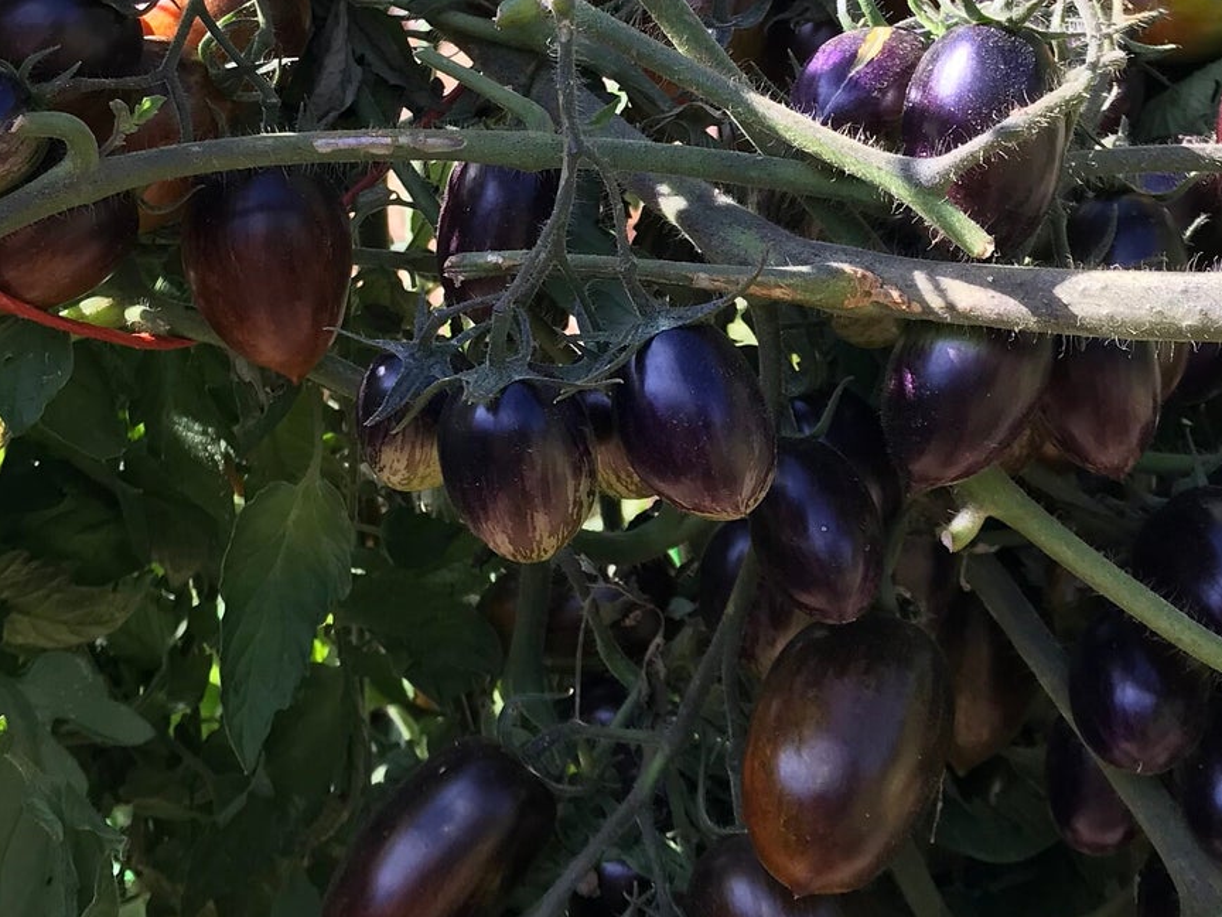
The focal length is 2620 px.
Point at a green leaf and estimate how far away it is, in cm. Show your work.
Position in the image: (279, 602)
Endpoints: (241, 762), (311, 473)
Size in the image = √((311 − 241)² + (762 − 473)²) = 297 px
Actual size ≈ 5.2 cm
Distance = focal length × actual size ÷ size in the image = 2620 × 5.2 ÷ 297 = 45.9 cm
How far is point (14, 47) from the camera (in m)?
0.416
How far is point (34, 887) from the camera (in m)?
0.433
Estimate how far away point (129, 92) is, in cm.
42.7
